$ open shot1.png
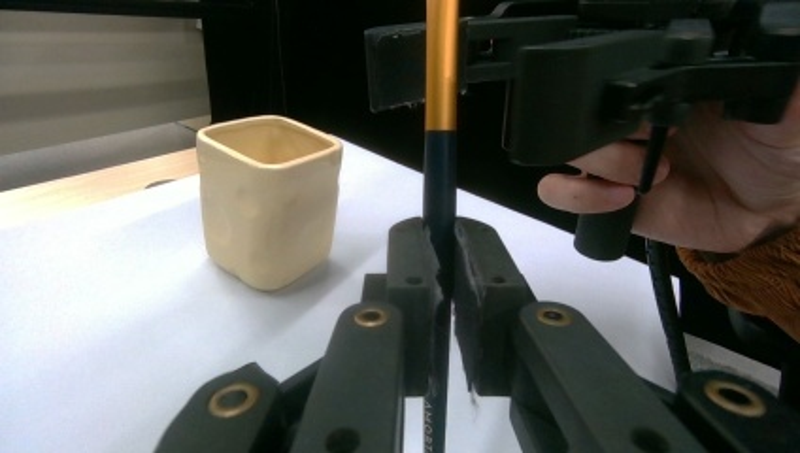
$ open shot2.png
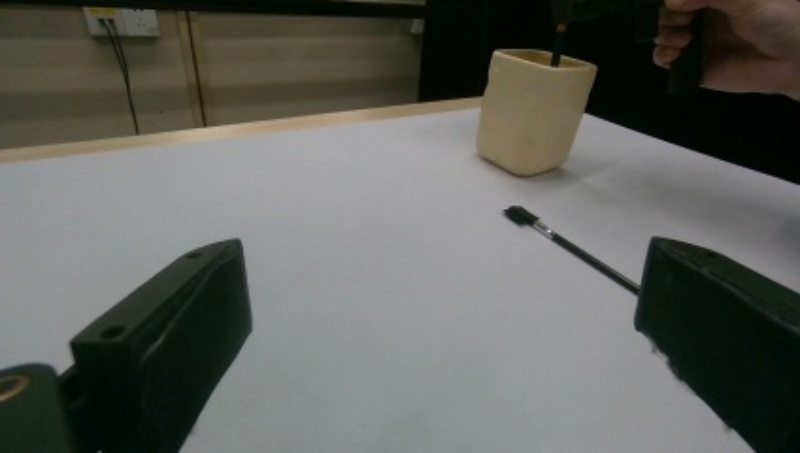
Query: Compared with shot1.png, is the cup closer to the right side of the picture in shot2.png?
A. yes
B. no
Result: A
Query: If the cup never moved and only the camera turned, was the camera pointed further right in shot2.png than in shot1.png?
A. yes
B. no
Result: B
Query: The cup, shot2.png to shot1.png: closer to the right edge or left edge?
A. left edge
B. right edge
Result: A
